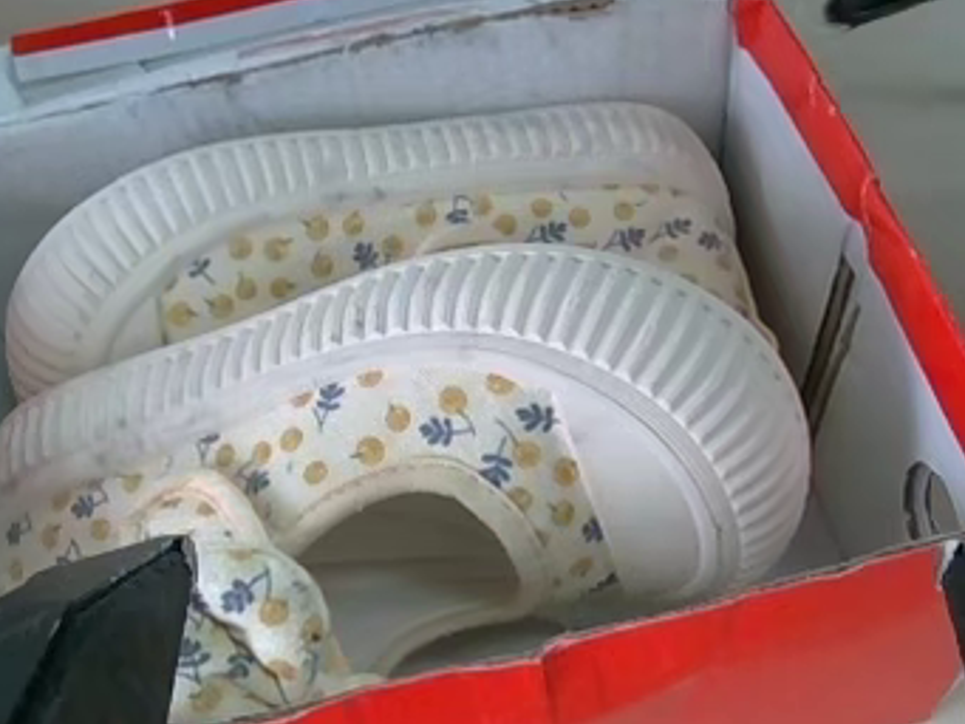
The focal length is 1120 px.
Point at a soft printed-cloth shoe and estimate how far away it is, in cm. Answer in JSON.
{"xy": [216, 236], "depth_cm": 23.9}
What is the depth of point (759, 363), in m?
0.202
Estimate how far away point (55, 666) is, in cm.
7.3
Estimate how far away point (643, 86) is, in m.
0.258
